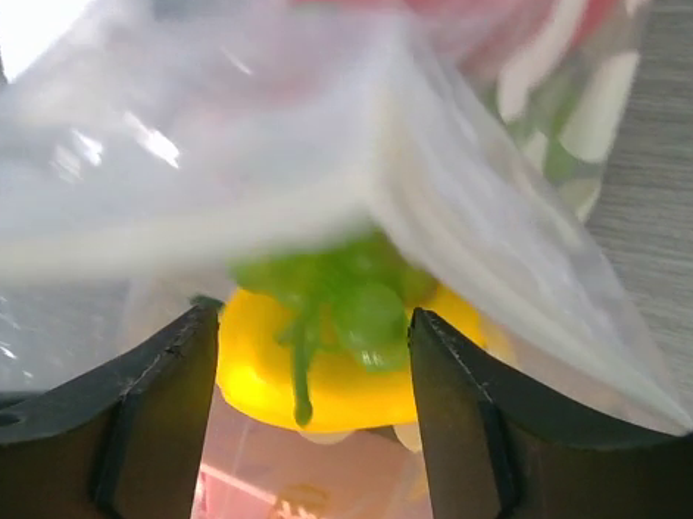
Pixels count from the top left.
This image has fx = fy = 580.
**Estimate the distance from the camera to point (50,310).
(a) 36 inches
(b) 16 inches**
(b) 16 inches

**Would you say point (474,365) is behind point (599,134), depth-wise, from the camera's view?
(a) Yes
(b) No**
(b) No

**Depth of point (159,518) from the viewer?
(a) 4 inches
(b) 2 inches**
(a) 4 inches

**I'd like to know how much farther point (621,249) is than point (187,500) from where the camera is.
(a) 3 inches
(b) 4 inches**
(b) 4 inches

**How far would I have to move to get from point (50,310) to point (533,452) in a straight line?
(a) 51 inches
(b) 29 inches
(c) 17 inches
(d) 10 inches**
(c) 17 inches

**I need to know: is point (533,452) over 6.4 inches from the camera?
(a) Yes
(b) No**
(b) No

